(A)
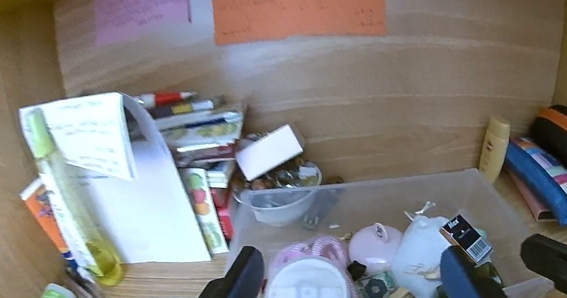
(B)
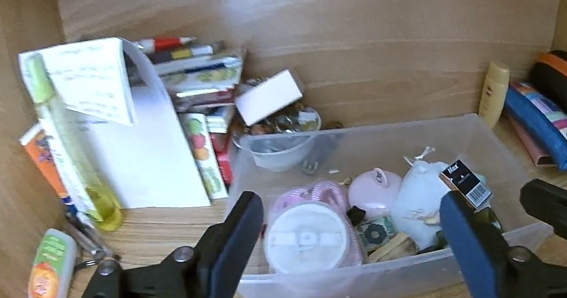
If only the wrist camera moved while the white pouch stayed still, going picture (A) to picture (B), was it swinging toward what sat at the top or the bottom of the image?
The bottom

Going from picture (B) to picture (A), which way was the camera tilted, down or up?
Up

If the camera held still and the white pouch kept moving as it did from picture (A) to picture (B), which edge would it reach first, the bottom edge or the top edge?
The top edge

